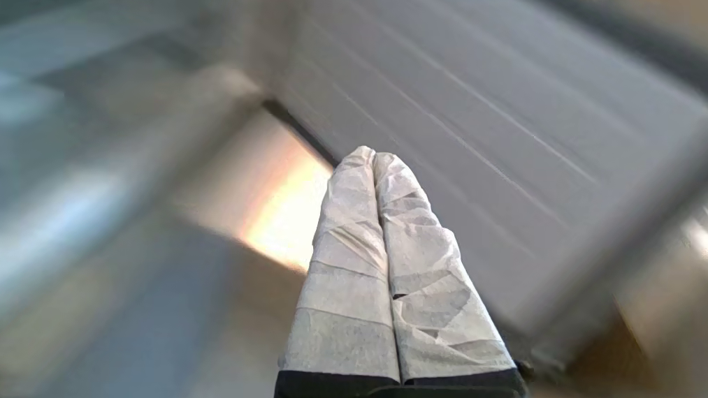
Along the viewing direction, how far away is the spot at x=80, y=151? Round it. Reply in plain English. Answer: The depth is 46 cm.
What's the camera depth reading for the spot at x=37, y=189? Round it. Reply in plain English. Answer: About 42 cm.
From the camera's point of view, is the spot at x=77, y=252 or the spot at x=32, y=355 farther away? Reply in plain English. Answer: Probably the spot at x=77, y=252.
Depth-wise, which is further back, the spot at x=85, y=121 or the spot at x=5, y=145? Reply in plain English. Answer: The more distant is the spot at x=85, y=121.
Is the spot at x=61, y=133 more distant from the camera than 62 cm? Write 1 for yes and 0 for no. Answer: 0
